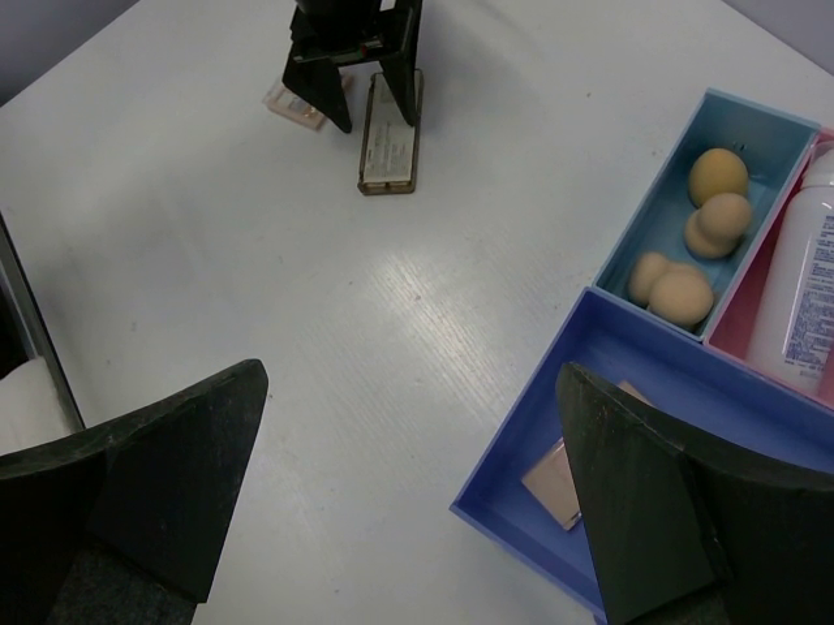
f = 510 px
### If a printed copy of the photo were rotated by 180 degrees once, where would the white bottle @ column 791, row 337 be, right or left?
Options: left | right
left

### Splitting the photo into two halves along a vertical line through the gripper, is the white bottle @ column 791, row 337 found in the left or right part?
Options: right | left
right

